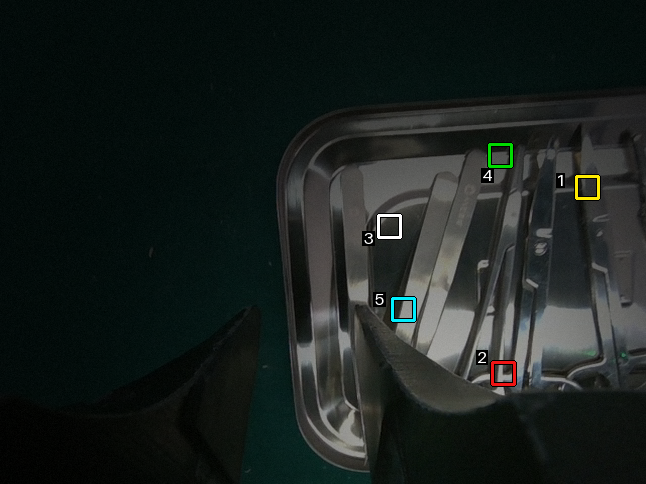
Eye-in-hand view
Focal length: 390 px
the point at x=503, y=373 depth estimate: 18.8 centimeters
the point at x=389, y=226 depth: 18.1 centimeters
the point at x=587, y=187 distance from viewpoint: 17.7 centimeters
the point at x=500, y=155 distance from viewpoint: 17.6 centimeters
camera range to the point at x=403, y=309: 18.6 centimeters
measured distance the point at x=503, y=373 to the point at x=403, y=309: 5.8 centimeters
